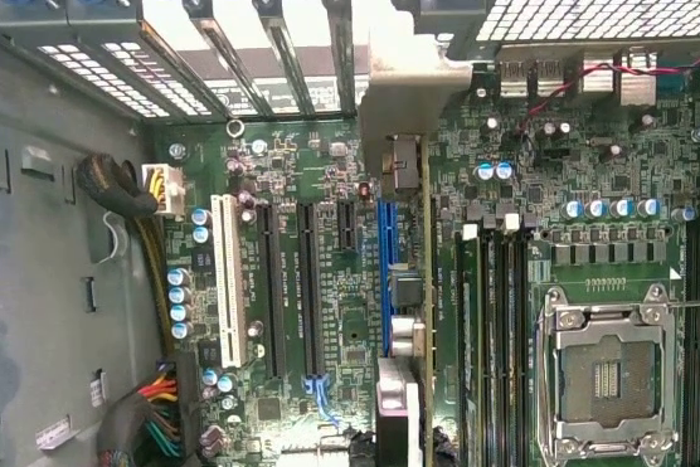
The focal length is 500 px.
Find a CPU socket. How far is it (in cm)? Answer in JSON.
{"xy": [606, 364], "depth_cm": 26.6}
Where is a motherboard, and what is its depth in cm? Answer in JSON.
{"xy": [599, 232], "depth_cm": 26.0}
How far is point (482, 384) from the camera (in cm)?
26.3
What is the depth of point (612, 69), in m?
0.231
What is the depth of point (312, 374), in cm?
25.8
